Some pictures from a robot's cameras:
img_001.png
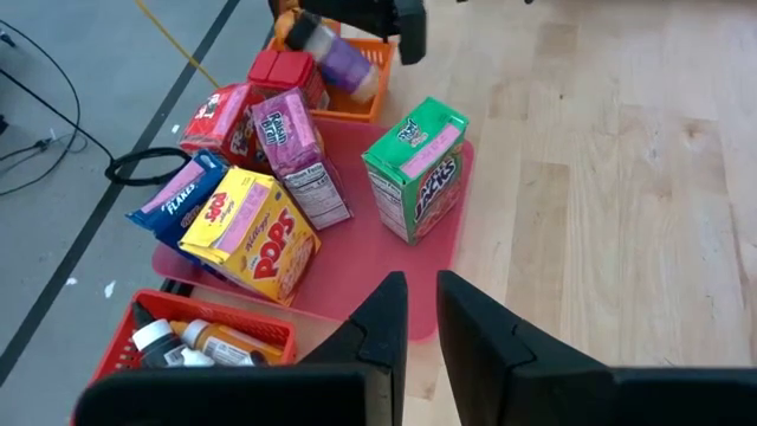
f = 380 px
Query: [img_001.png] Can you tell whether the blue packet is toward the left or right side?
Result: left
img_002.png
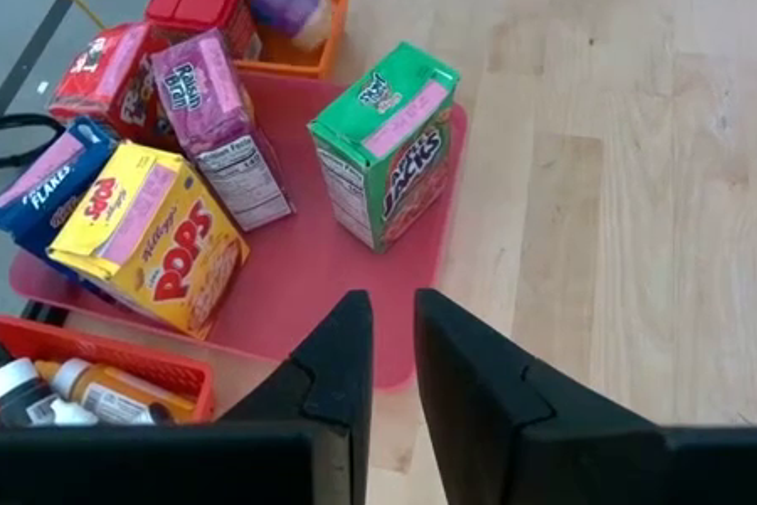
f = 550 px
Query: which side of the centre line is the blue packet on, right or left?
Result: left
